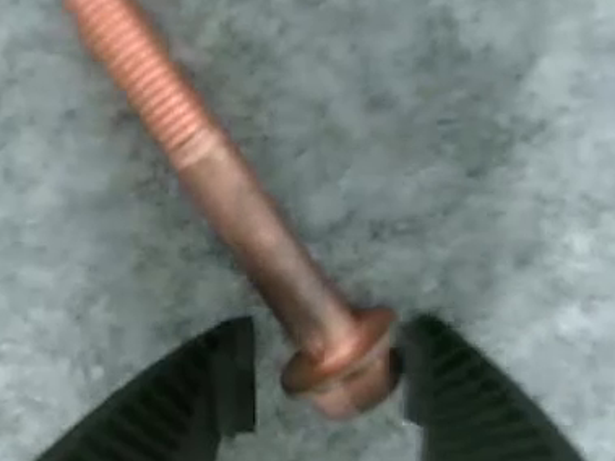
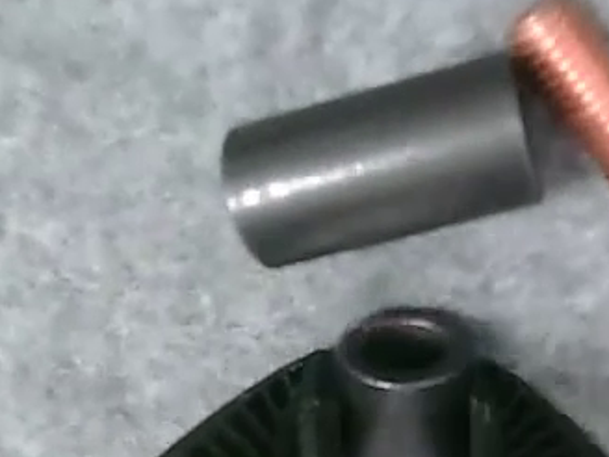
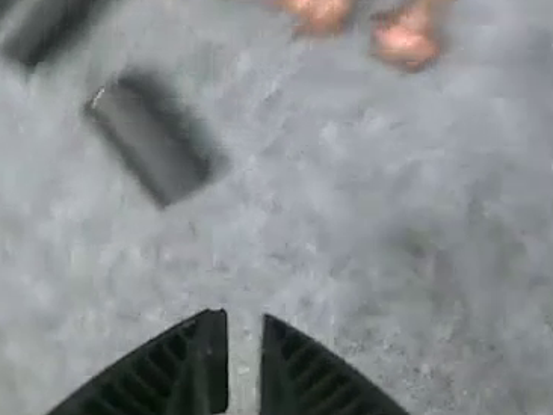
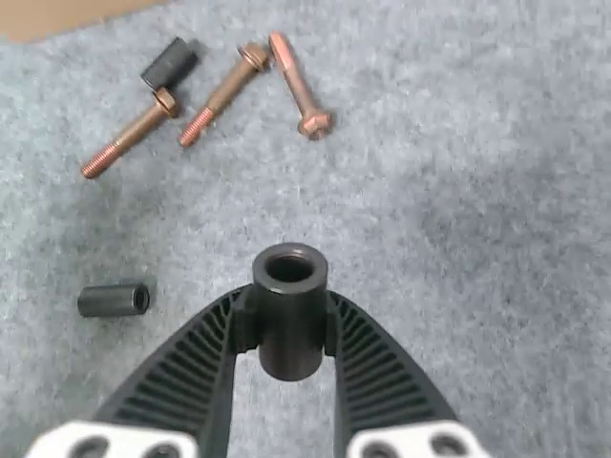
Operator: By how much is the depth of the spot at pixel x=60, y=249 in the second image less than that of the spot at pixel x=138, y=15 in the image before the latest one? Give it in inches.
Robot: 2.4 in.
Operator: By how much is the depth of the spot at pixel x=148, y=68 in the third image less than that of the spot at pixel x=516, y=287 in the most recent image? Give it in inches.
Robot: 1.6 in.
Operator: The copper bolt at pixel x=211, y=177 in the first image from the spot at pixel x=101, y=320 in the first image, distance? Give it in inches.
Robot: 1.4 in.
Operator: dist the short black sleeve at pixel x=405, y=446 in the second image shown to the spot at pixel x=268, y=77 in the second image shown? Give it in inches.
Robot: 1.9 in.
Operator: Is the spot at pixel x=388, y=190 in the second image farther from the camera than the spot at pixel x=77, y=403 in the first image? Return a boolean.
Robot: False
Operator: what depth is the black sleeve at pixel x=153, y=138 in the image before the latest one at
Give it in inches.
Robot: 7.3 in.
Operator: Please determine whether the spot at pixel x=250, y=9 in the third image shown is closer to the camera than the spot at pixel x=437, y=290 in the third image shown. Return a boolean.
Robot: True
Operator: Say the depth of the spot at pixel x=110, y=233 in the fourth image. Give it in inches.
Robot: 10.4 in.
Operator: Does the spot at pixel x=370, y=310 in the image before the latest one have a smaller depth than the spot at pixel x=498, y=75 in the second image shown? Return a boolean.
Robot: False
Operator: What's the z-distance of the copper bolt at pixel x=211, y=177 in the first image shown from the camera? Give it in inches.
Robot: 4.2 in.
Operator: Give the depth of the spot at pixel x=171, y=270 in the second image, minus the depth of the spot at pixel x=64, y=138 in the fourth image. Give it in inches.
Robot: -6.4 in.
